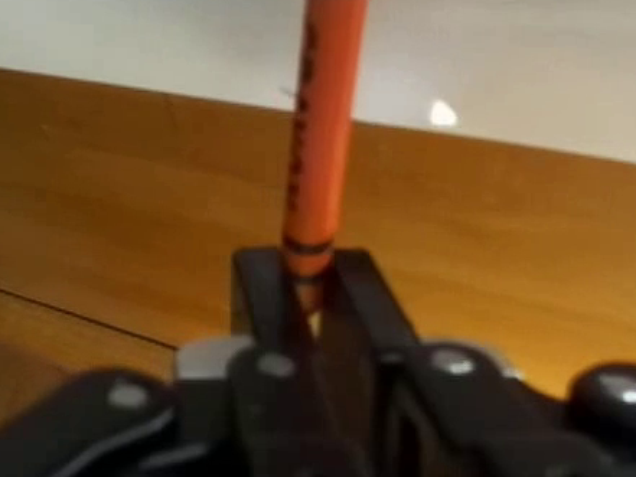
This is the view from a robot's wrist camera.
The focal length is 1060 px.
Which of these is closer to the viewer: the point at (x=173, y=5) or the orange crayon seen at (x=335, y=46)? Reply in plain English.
The orange crayon seen at (x=335, y=46) is nearer the lens.
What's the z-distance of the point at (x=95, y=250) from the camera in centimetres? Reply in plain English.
It's 32.8 centimetres away.
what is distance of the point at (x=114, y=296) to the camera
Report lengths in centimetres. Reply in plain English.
Roughly 37.4 centimetres from the viewpoint.
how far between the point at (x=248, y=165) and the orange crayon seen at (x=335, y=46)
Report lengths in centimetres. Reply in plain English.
Best guess: 8.9 centimetres.
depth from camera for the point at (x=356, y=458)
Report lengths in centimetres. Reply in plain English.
Looks like 10.5 centimetres.
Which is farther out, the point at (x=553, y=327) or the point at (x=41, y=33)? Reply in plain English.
The point at (x=553, y=327) is further.
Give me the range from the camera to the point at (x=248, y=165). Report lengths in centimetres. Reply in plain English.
22.4 centimetres.
